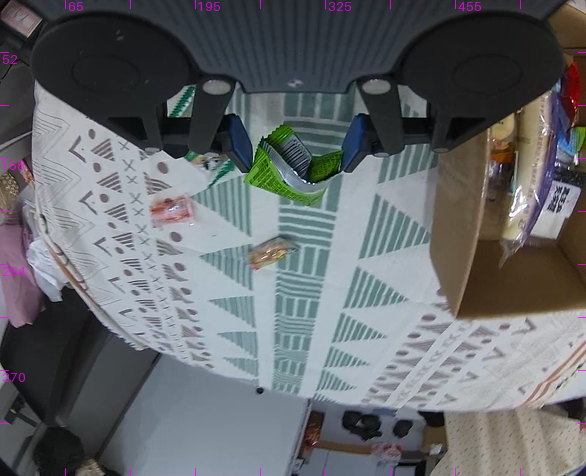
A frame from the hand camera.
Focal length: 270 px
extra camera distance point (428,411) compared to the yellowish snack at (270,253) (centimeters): 86
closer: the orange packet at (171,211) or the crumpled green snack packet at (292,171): crumpled green snack packet
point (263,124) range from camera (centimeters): 21
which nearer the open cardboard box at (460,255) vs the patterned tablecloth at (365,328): open cardboard box
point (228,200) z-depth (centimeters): 26
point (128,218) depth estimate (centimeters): 31
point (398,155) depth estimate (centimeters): 20
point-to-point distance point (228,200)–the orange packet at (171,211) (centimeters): 8
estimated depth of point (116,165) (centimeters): 27
